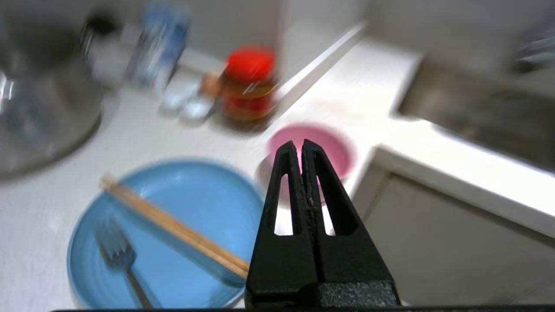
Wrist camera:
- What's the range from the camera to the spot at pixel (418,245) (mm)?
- 602 millimeters.
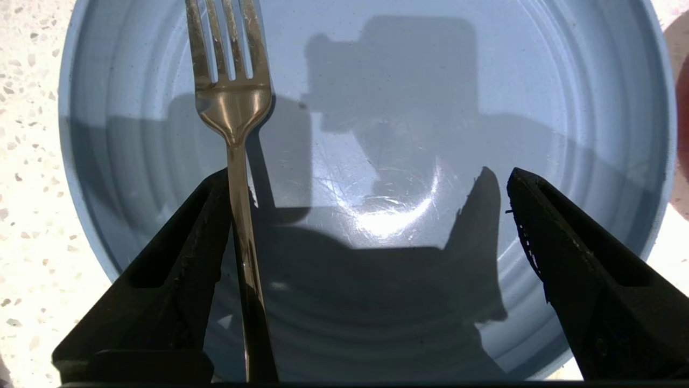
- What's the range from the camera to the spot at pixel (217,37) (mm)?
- 126 millimeters.
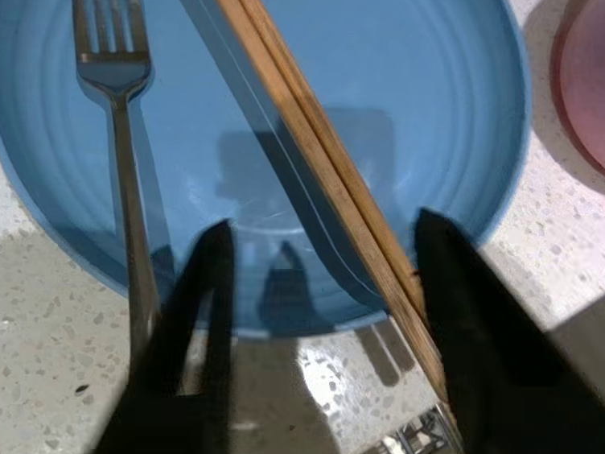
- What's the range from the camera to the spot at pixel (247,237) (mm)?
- 198 millimeters.
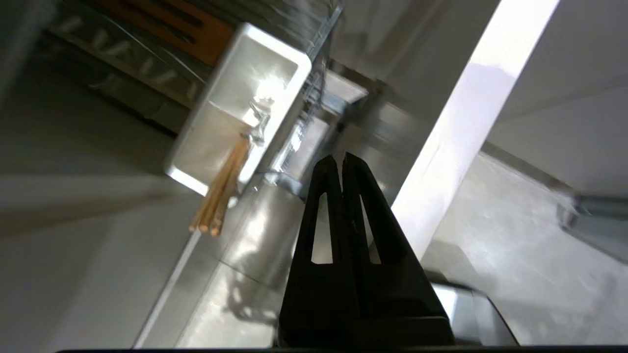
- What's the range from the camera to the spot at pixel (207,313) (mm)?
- 1016 millimeters.
